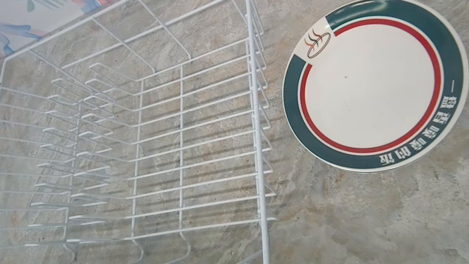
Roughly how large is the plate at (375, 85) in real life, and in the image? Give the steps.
True size: about 18.0 cm
Edges: (330, 12), (421, 155)
Size in the image = sqrt((421 - 330)^2 + (155 - 12)^2) = 169 px
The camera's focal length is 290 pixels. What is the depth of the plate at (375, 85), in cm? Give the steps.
Distance from the camera = focal length * true size / size in the image = 290 * 18.0 / 169 = 30.9 cm
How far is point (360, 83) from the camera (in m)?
0.313
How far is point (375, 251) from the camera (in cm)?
29.2
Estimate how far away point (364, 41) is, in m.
0.322
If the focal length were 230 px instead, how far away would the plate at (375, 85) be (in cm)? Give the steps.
Distance from the camera = focal length * true size / size in the image = 230 * 18.0 / 169 = 24.5 cm
